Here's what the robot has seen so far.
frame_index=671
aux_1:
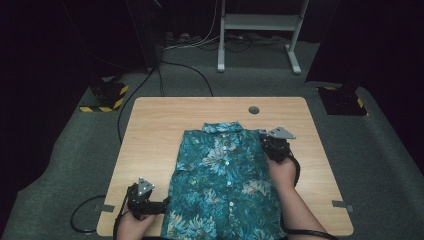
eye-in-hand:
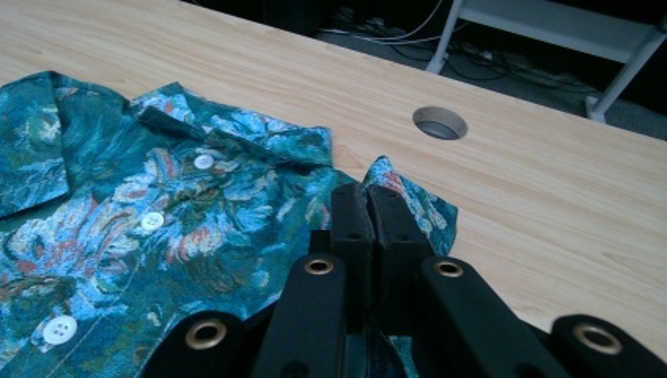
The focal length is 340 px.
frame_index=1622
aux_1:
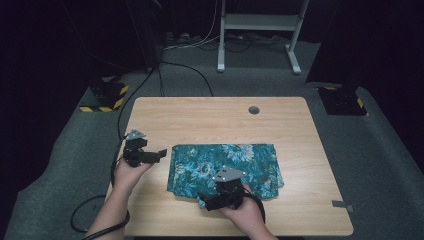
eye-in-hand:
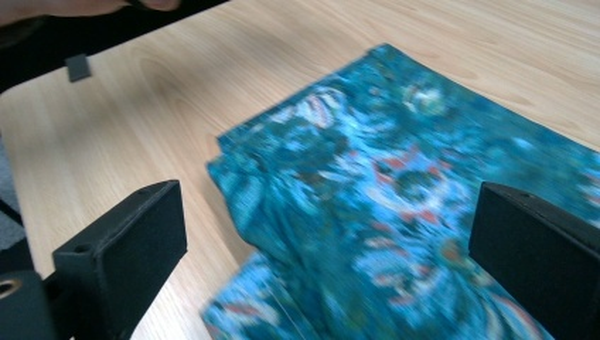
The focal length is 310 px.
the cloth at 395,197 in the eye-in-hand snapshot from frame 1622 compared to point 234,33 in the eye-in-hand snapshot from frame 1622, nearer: The cloth at 395,197 in the eye-in-hand snapshot from frame 1622
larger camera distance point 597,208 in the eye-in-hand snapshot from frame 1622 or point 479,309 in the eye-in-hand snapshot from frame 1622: Point 597,208 in the eye-in-hand snapshot from frame 1622
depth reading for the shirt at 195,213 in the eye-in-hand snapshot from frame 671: 213 mm
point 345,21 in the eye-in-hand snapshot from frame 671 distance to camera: 1917 mm
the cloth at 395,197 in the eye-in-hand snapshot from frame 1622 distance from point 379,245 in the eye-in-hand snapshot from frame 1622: 34 mm
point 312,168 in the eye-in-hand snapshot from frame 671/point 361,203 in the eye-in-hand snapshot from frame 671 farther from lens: Point 312,168 in the eye-in-hand snapshot from frame 671
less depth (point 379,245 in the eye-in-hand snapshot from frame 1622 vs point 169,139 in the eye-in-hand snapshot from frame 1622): Point 379,245 in the eye-in-hand snapshot from frame 1622
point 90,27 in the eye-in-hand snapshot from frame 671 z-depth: 368 mm
